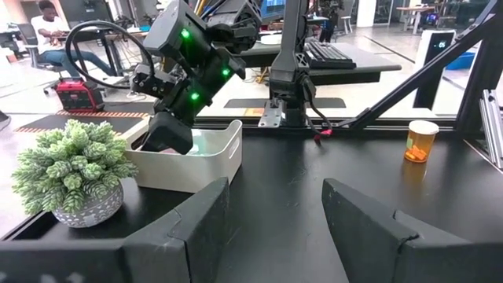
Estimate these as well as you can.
**In what sideways direction, relative to this photo, does the smooth matt white plastic cap at [421, 126] have to be moved to line up with the gripper?**
Left

**which way does the smooth matt white plastic cap at [421, 126] need to move to get to the speckled grey pot at [102, 207]? left or right?**
Left

**Can you tell me whether moving the gripper 100 mm forward would bring its fingertips beyond the speckled grey pot at [102, 207]?**
No

